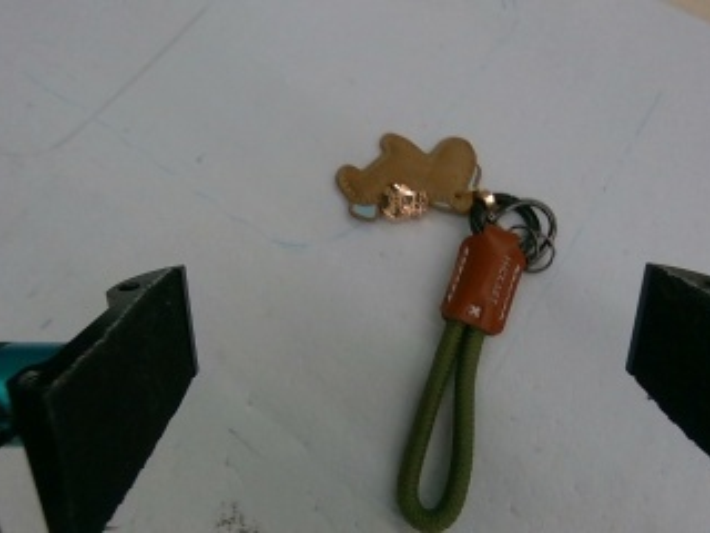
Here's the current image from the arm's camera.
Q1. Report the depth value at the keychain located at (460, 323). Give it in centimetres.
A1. 16.2 cm.

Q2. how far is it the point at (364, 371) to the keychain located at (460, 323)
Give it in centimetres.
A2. 3.7 cm.

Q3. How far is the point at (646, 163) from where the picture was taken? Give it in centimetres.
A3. 18.8 cm.

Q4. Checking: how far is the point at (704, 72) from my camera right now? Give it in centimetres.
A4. 20.0 cm.

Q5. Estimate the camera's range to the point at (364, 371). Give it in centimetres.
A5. 16.7 cm.

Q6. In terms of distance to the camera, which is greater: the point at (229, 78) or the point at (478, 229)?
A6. The point at (229, 78).

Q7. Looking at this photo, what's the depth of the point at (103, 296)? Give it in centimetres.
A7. 18.2 cm.

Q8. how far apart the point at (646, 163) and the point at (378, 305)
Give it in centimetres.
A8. 12.1 cm.

